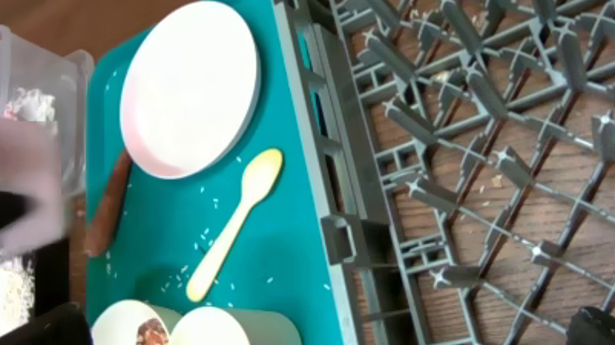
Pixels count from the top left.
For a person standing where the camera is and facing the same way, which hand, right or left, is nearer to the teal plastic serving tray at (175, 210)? left
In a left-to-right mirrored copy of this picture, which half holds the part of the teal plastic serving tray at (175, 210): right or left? right
